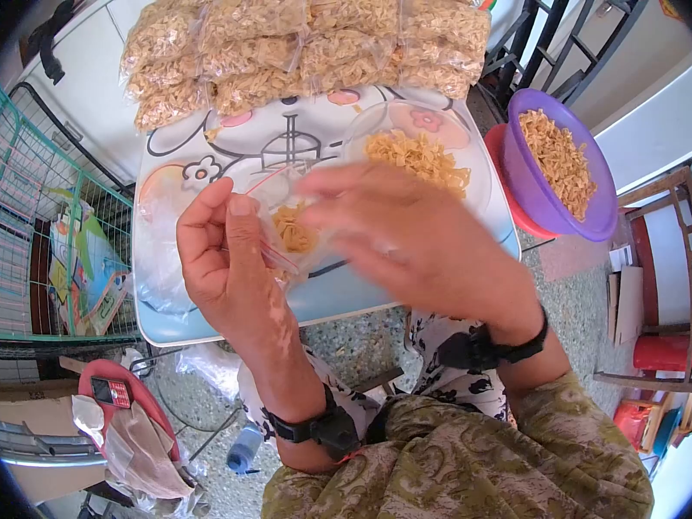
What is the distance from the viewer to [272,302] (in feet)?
0.55

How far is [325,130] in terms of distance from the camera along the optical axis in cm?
36.0

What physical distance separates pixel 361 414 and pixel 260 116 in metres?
0.49

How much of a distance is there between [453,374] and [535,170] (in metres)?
0.37

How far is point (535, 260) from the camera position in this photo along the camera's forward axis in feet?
3.14

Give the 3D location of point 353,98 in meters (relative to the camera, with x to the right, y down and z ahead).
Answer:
(0.009, -0.263, 0.377)

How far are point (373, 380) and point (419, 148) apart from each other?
2.399ft

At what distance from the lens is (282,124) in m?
0.35

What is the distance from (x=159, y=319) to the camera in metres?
0.29

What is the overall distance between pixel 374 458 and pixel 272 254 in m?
0.23

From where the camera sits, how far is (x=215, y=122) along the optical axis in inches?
13.54

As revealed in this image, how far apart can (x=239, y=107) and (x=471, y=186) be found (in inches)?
13.90

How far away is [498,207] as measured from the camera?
373 mm

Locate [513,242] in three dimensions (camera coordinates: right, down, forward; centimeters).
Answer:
(26.7, -2.8, 36.5)

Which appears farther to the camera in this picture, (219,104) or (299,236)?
(219,104)

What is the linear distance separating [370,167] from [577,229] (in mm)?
450

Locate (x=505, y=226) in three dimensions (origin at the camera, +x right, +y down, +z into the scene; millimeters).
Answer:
(253, -53, 369)

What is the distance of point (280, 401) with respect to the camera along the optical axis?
19.3cm

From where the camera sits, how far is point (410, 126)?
37.7cm
